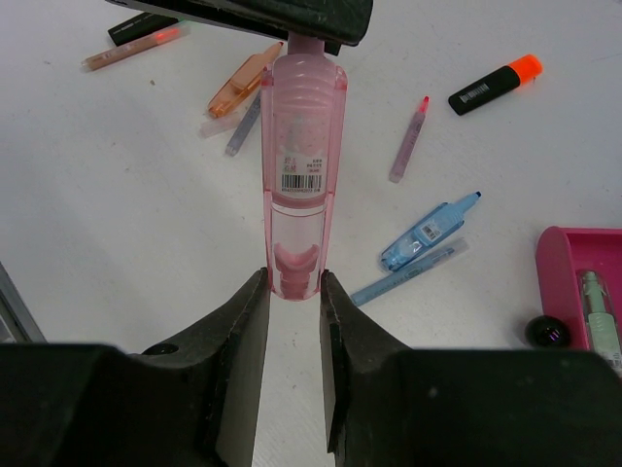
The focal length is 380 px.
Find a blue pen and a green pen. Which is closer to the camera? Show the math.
Blue pen: at (445, 219), depth ~ 33.7 cm
Green pen: at (597, 305), depth ~ 30.2 cm
Comparison: 30.2 < 33.7
Answer: green pen
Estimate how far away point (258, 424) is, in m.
0.292
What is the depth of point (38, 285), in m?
0.326
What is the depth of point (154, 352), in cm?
7.2
